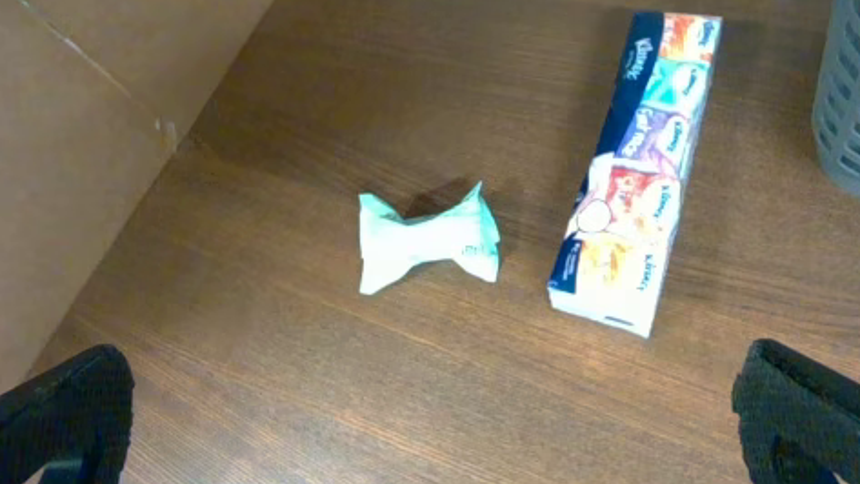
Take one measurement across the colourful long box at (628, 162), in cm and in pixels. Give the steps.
Actual size ≈ 6.7 cm
Opposite edges: (596, 153), (686, 179)
Apparent size = √((686 - 596)² + (179 - 153)²) = 94 px
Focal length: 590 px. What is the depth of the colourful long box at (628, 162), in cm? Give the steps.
Depth = focal length × actual size / apparent size = 590 × 6.7 / 94 = 42.1 cm
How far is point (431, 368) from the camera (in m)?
0.463
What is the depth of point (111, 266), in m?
0.599
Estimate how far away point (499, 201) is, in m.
0.522
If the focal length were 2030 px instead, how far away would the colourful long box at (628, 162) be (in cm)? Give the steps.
Depth = focal length × actual size / apparent size = 2030 × 6.7 / 94 = 144.7 cm
